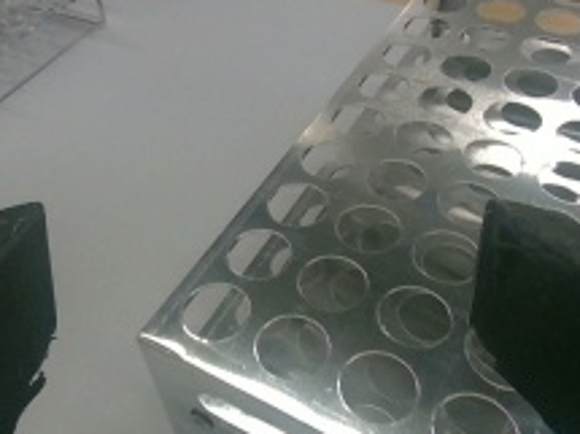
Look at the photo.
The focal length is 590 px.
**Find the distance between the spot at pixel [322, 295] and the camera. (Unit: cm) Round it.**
About 16 centimetres

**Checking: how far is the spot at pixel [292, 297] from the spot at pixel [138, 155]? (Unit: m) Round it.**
About 0.18 metres

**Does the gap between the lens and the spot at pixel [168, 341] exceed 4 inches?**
Yes

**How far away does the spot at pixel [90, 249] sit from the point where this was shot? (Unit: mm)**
About 271 millimetres

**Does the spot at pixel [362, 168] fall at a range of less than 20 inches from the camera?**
Yes

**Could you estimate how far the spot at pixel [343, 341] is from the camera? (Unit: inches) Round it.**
About 6 inches

